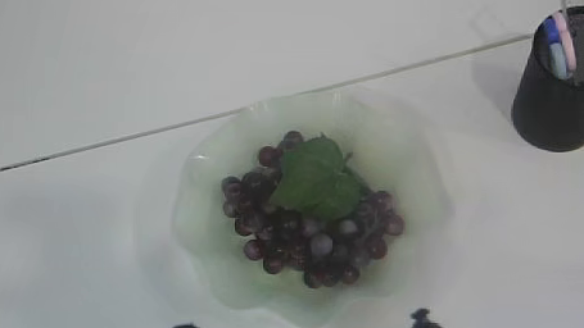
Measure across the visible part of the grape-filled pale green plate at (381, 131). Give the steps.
True span ~ 20.4 cm
Opposite edges: (263, 102), (356, 300)
Apparent span = sqrt((356 - 263)**2 + (300 - 102)**2) = 219 px
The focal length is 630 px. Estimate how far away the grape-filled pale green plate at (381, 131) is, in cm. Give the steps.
Depth = focal length * true span / apparent span = 630 * 20.4 / 219 = 58.7 cm
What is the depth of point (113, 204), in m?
0.63
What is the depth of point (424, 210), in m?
0.57
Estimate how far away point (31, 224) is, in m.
0.63
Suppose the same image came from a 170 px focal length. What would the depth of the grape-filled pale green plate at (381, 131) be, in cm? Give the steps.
Depth = focal length * true span / apparent span = 170 * 20.4 / 219 = 15.8 cm
